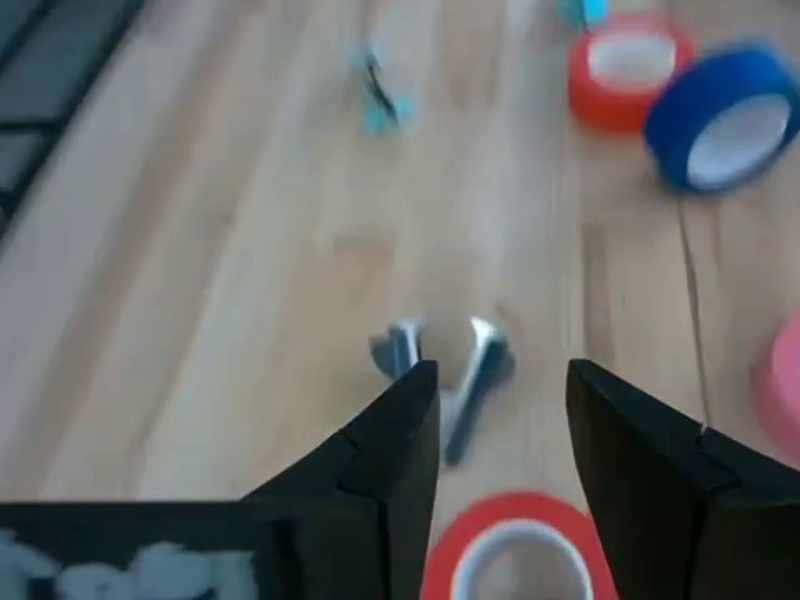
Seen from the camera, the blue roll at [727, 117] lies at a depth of 0.21 m.
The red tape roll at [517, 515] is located 0.08 m from the end effector's fingertips.
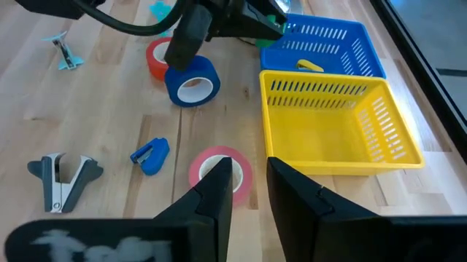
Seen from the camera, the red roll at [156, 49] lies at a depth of 0.31 m.
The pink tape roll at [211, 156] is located 0.13 m from the end effector's fingertips.
